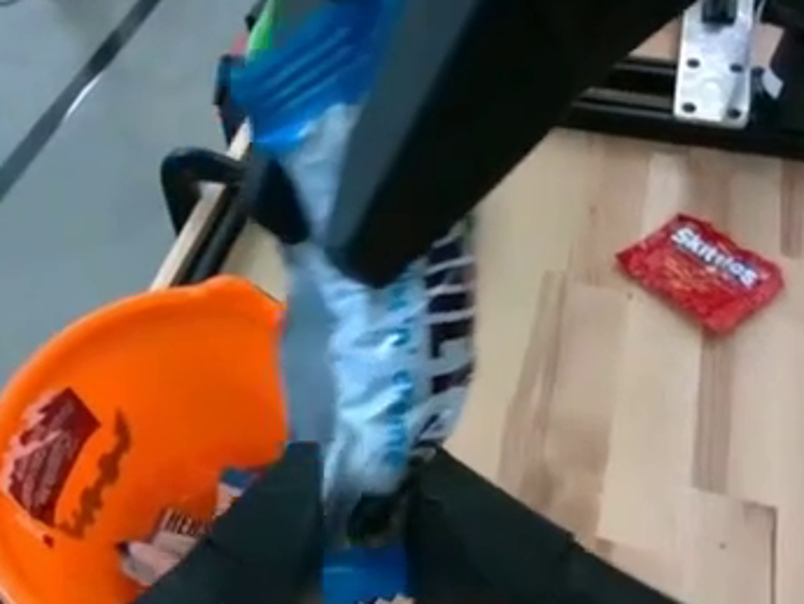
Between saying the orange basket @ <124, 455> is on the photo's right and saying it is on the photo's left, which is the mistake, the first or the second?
The first
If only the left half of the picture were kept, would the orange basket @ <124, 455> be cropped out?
No
